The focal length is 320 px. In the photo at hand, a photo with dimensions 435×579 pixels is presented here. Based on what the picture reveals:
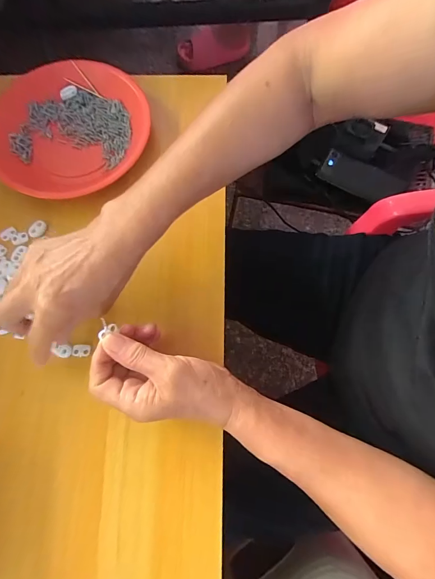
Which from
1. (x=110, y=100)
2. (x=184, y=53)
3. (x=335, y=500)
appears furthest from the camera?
(x=184, y=53)

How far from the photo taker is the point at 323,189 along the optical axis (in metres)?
0.61

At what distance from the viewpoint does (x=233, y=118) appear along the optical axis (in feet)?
0.91

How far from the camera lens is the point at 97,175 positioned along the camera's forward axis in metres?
0.39

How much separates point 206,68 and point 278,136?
1.08m

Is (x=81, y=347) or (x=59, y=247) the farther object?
(x=81, y=347)

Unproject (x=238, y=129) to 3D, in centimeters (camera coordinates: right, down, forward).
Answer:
(1.8, -13.8, 28.5)

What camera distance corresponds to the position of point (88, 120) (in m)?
0.41

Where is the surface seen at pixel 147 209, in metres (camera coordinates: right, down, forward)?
(-0.059, -0.067, 0.273)

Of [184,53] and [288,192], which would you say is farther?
[184,53]

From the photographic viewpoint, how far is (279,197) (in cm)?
61.4

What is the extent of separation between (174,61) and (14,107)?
969 mm

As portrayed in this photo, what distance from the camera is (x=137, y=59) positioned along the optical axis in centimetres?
117.1

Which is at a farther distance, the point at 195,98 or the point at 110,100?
the point at 195,98

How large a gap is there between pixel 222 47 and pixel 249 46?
91mm

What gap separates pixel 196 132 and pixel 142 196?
7.1 centimetres

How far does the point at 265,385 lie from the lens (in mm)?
830

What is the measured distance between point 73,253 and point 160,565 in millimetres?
285

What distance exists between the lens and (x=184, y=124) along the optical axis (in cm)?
49.2

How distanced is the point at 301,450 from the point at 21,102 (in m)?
0.51

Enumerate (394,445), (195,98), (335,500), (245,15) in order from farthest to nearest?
1. (245,15)
2. (195,98)
3. (394,445)
4. (335,500)

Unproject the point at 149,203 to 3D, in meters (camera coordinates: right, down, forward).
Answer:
(-0.058, -0.071, 0.273)

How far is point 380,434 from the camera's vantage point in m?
0.35
